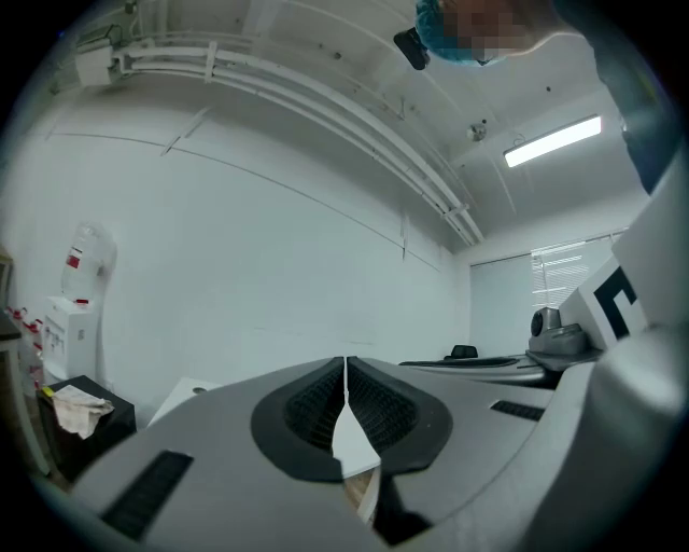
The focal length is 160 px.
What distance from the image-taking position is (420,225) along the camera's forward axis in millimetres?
2096

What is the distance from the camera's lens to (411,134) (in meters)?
1.600

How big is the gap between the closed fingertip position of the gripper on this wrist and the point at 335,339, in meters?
1.194

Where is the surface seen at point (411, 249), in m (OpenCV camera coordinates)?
(0.833, -0.335, 1.881)

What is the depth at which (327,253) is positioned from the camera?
130.5 cm

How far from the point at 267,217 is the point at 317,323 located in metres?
0.874

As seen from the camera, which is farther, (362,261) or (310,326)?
(362,261)

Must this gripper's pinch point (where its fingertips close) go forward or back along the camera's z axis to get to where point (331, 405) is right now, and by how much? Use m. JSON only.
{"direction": "back", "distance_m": 0.025}

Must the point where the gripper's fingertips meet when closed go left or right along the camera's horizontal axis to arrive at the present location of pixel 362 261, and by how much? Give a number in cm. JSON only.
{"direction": "right", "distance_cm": 16.3}

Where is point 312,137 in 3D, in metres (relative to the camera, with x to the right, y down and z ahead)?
(-0.333, -1.519, 1.432)

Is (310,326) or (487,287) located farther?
(487,287)

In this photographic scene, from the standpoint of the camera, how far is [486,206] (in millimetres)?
2139

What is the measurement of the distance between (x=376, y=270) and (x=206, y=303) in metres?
1.385

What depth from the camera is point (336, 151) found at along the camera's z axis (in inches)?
61.54

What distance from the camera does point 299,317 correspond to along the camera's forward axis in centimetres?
111.6

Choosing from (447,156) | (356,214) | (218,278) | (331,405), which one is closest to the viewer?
(331,405)

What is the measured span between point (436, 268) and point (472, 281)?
2.250 ft

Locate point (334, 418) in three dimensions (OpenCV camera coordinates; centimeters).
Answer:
(-0.6, 9.4, 8.7)

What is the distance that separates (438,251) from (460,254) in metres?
0.562

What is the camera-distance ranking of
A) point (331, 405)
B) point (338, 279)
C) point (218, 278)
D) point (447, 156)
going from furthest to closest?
point (447, 156) > point (338, 279) > point (218, 278) > point (331, 405)

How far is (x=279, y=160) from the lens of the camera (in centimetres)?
119.7

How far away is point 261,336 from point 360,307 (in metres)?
0.810

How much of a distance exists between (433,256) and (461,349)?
52.81 inches

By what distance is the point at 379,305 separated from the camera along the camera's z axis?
1.492 metres

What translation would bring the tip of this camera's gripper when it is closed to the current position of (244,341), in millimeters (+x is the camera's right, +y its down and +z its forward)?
(-636, 356, 796)

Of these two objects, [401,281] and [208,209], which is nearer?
[208,209]

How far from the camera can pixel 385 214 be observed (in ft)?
5.746
